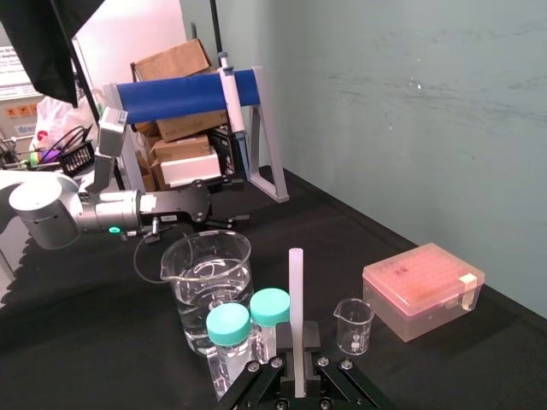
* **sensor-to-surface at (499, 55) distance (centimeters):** 62
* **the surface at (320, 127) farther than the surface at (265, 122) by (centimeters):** 52
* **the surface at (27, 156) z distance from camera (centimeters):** 138
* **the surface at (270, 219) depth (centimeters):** 67
